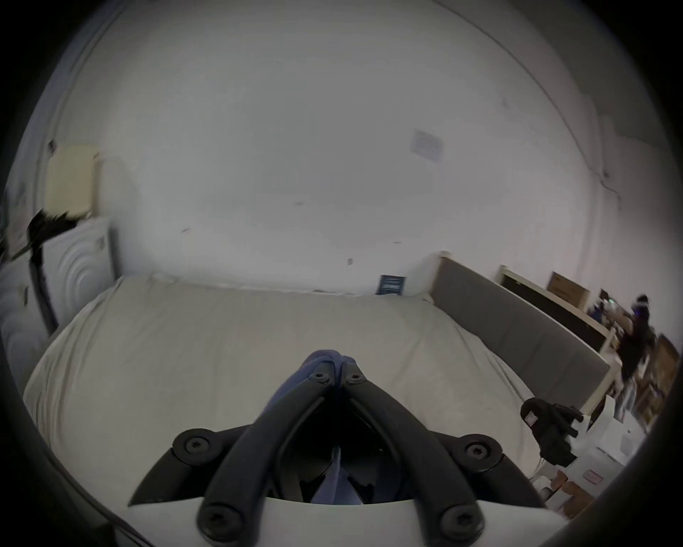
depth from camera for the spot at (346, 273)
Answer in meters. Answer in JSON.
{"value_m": 1.207}
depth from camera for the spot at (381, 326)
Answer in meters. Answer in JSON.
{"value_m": 0.899}
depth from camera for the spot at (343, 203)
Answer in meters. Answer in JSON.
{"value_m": 1.056}
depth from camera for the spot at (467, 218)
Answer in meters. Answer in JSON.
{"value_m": 1.236}
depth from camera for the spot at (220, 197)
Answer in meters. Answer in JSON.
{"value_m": 0.905}
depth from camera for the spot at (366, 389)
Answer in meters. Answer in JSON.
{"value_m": 0.079}
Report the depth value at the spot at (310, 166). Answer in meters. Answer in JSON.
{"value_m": 0.948}
